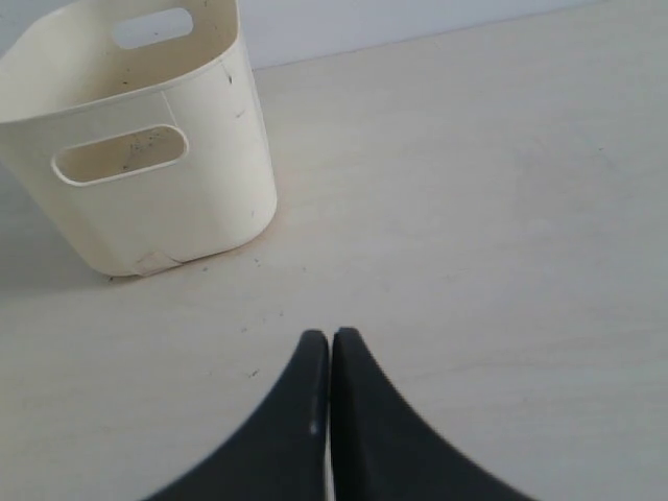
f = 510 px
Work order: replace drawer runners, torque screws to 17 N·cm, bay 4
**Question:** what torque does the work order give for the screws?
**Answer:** 17 N·cm

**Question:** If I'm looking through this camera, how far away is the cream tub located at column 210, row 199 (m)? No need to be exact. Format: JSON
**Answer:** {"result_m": 0.34}

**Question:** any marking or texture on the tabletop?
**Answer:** faint streaks and small dark specks

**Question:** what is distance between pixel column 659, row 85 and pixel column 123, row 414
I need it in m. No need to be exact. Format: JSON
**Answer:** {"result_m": 0.48}

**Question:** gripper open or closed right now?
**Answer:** The gripper is closed, or very nearly so.

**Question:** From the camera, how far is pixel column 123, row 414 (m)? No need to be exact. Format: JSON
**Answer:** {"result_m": 0.30}

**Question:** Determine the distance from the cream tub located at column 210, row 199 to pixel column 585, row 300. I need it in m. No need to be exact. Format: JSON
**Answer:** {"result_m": 0.24}

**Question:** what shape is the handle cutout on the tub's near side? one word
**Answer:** Oval

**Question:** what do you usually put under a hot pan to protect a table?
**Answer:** a trivet or heat mat

